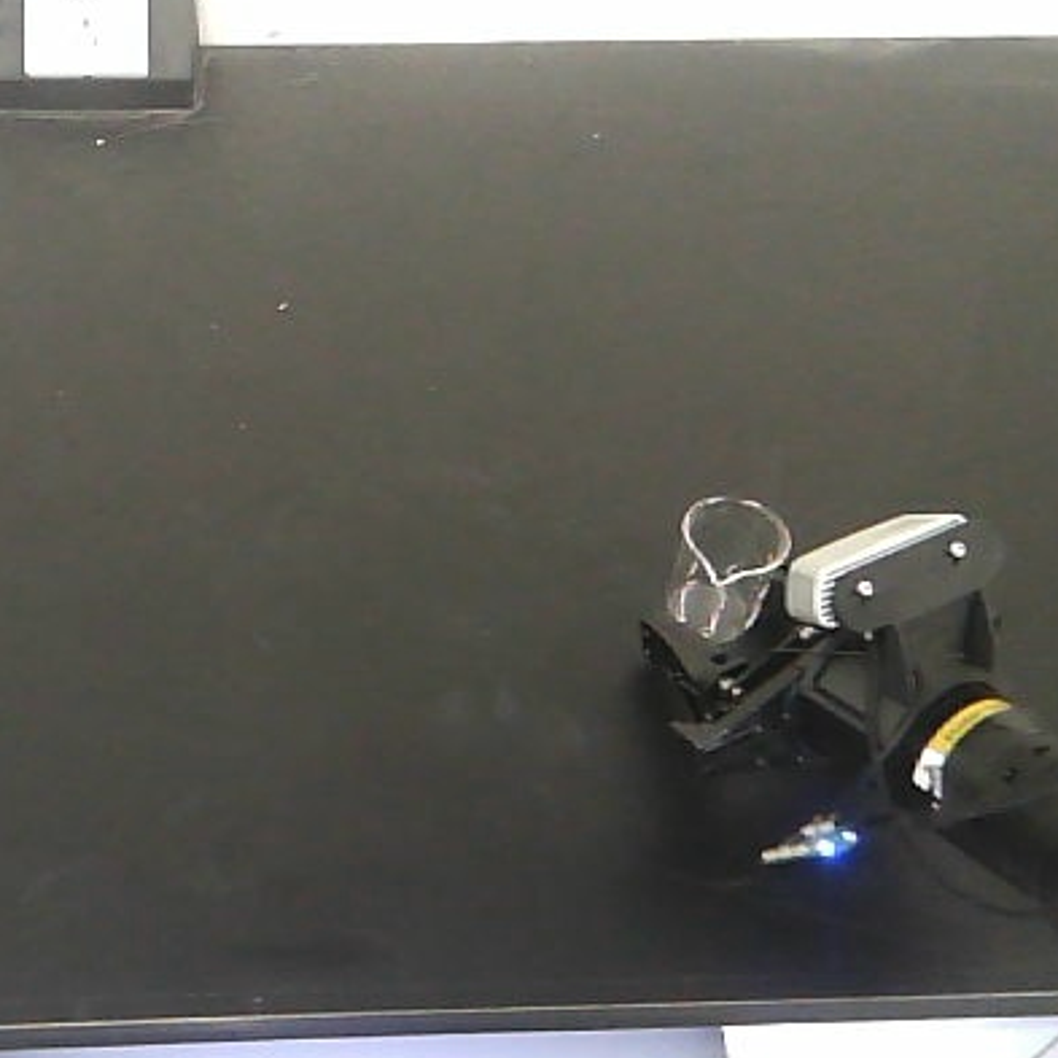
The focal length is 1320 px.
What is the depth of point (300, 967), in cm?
53.6
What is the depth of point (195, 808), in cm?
58.2
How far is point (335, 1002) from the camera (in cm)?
52.9
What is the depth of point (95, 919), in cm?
55.0
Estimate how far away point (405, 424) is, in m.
0.744
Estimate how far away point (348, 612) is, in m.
0.654
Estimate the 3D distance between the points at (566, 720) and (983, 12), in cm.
74.2
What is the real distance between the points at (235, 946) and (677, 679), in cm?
22.9
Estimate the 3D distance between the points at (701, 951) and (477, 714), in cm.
14.4
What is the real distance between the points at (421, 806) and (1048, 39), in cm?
84.4
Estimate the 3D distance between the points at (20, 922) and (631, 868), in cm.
25.8
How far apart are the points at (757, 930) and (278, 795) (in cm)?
21.0
